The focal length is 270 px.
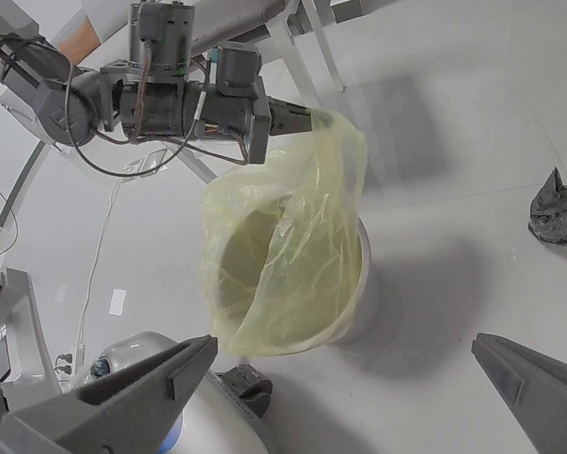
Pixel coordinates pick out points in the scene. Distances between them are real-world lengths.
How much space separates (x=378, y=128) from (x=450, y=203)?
0.997 ft

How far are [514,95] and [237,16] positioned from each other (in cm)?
73.1

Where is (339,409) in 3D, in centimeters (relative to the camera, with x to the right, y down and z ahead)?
(9.0, 34.5, 45.6)

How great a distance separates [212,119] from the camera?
9.79 inches

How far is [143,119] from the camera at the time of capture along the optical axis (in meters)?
0.236

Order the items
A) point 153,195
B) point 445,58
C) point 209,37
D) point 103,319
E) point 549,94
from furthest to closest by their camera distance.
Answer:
point 153,195, point 103,319, point 445,58, point 549,94, point 209,37

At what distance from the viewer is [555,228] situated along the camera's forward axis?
30.6 centimetres

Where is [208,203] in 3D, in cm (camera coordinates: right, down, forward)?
(-11.9, -3.5, 43.5)

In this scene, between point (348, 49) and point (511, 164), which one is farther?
point (348, 49)

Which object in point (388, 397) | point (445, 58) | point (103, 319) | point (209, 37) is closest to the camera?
point (209, 37)

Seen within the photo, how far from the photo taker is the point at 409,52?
0.781 meters

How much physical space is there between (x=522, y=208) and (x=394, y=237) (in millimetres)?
286

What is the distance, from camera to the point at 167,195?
0.991 metres

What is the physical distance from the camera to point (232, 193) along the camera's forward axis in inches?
16.66

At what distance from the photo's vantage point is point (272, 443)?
1.097ft

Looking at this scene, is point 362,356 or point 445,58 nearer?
point 362,356

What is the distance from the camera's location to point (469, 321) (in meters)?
0.408

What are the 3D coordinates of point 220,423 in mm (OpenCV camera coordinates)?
(-89, 246, 311)

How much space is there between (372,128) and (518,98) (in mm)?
435

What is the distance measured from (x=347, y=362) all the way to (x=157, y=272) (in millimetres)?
630

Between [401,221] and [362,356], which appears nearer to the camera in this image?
[362,356]

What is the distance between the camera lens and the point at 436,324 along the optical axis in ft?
1.434

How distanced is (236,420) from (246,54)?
413 millimetres
